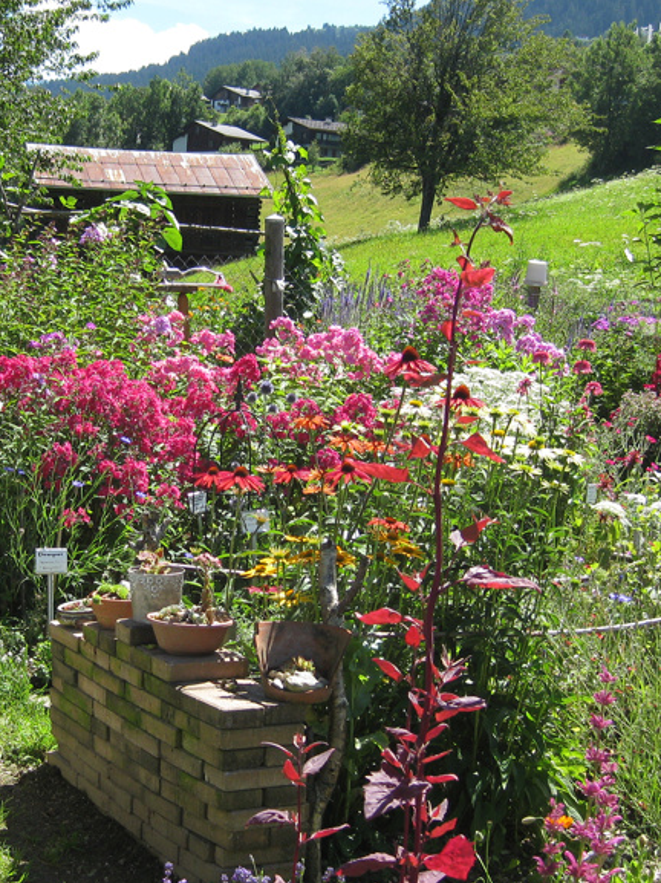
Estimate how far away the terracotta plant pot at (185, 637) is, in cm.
274.8
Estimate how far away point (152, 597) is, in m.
2.89
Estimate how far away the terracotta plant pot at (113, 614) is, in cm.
308.8
